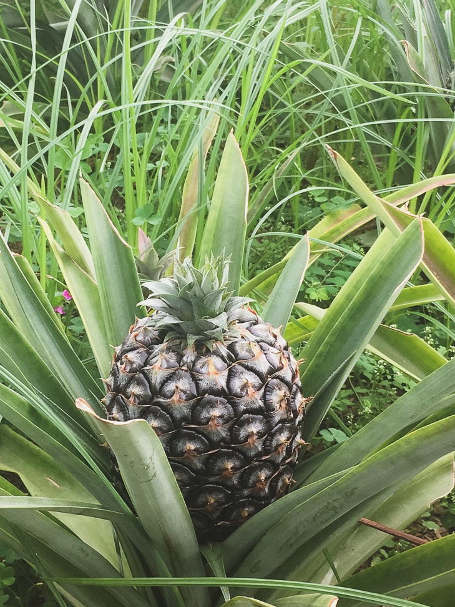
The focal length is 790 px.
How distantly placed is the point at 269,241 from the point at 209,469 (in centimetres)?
101

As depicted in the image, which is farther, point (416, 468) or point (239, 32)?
point (239, 32)

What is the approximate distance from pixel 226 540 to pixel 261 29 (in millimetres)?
1313

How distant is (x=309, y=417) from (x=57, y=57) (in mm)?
1414

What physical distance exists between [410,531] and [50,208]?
28.9 inches

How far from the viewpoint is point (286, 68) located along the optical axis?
1.60 meters

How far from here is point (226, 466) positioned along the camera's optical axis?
2.61 feet

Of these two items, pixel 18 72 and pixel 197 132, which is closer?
pixel 197 132

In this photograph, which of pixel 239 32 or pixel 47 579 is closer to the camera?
pixel 47 579

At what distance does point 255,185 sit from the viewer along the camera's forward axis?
1.70 m

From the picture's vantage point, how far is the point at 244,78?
172cm

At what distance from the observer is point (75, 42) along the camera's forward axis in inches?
86.2

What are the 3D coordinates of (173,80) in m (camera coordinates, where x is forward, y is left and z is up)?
(1.76, 0.12, 0.49)

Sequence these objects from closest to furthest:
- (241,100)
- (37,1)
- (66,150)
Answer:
(66,150) → (241,100) → (37,1)

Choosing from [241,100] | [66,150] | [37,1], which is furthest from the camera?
[37,1]

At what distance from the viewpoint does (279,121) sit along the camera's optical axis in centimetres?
217

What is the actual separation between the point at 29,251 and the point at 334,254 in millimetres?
689

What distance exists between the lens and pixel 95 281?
39.0 inches

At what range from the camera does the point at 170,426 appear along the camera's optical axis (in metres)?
0.79

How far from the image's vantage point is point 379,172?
195 centimetres

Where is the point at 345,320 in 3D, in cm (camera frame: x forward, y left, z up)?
(88, -13, -2)

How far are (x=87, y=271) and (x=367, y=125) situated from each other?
0.86 meters

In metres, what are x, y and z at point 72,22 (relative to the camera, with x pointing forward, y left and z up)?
(1.61, 0.32, 0.57)
